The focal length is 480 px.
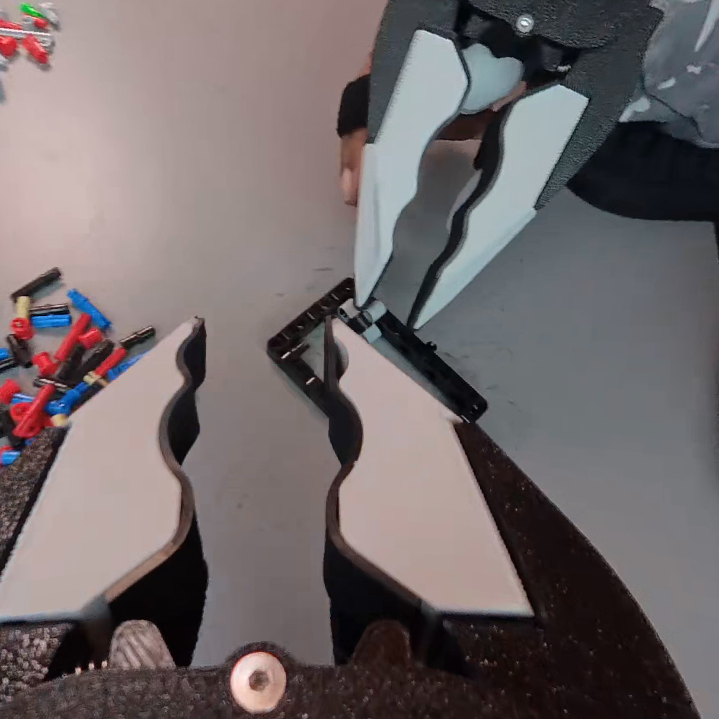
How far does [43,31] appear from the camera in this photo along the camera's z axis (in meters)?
0.266

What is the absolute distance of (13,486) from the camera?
70 mm

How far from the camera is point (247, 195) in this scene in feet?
0.838

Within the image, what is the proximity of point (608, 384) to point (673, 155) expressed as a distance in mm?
171

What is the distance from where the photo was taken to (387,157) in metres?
0.192

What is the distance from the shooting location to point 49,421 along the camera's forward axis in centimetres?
16.8

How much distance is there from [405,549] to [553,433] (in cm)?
19.0

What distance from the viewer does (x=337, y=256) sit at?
0.835 ft

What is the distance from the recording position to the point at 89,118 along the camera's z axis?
0.247 metres

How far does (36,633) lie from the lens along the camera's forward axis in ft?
0.172

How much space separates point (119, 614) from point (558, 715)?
0.175ft

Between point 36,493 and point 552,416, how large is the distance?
0.228 metres

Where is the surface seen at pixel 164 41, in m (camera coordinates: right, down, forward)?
(-0.126, -0.202, 0.293)

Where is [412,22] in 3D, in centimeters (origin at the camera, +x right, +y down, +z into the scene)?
(1.6, -12.1, 18.3)

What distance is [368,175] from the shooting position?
19.5 centimetres

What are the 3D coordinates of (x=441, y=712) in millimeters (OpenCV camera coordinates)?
(8, 37, 51)
